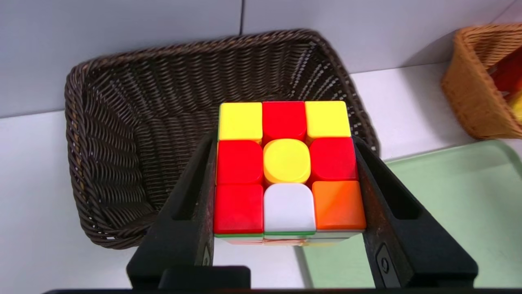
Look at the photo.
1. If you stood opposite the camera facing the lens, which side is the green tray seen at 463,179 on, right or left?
left
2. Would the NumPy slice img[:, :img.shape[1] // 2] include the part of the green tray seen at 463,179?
no
